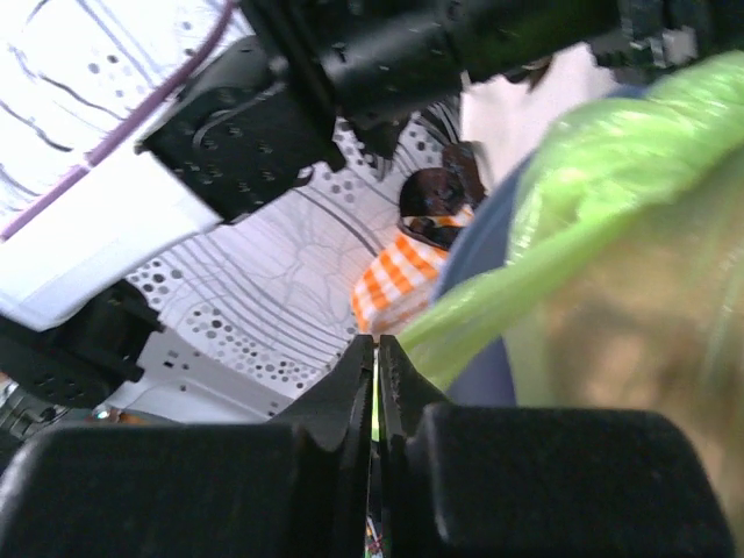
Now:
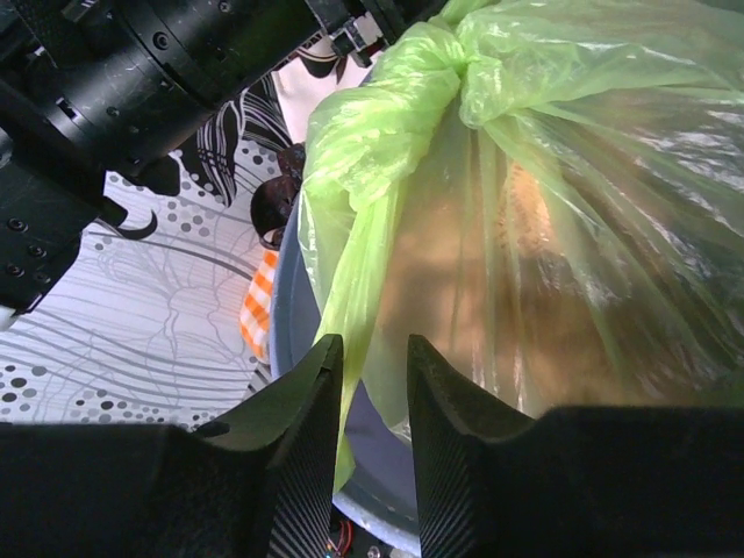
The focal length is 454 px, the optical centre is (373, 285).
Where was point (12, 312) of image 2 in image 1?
[220, 220]
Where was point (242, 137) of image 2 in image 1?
[414, 121]
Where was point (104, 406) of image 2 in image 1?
[214, 323]
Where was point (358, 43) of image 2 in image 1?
[659, 57]
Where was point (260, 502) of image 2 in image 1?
on the gripper
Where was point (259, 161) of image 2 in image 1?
[422, 147]
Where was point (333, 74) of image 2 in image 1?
[524, 83]
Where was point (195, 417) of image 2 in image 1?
[283, 363]
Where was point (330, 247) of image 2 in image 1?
[546, 255]
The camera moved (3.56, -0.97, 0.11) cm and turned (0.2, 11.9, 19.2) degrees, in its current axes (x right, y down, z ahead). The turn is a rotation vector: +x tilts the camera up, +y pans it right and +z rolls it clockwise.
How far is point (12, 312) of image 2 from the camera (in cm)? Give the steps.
Same point in image 1: (220, 220)
Lens distortion: small
With the camera's turn undone = (220, 220) rotated by (-0.2, -11.9, -19.2) degrees = (92, 291)
Shift in x = 92 - 12 = 80 px
Pixels from centre = 92 - 373 = -281 px
Depth = (focal length · move right - pixels from centre · move ahead) / shift = (454 · 3.56 - (-281) · 0.11) / 80 = (1616.24 - (-30.91)) / 80 = 1647.15 / 80 = 20.6 cm
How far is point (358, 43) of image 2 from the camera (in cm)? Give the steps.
Same point in image 1: (659, 57)
Lens distortion: small
With the camera's turn undone = (659, 57) rotated by (-0.2, -11.9, -19.2) degrees = (463, 18)
Shift in x = 463 - 358 = 105 px
Pixels from centre = 463 - 373 = 90 px
Depth = (focal length · move right - pixels from centre · move ahead) / shift = (454 · 3.56 - 90 · 0.11) / 105 = (1616.24 - 9.9) / 105 = 1606.34 / 105 = 15.3 cm
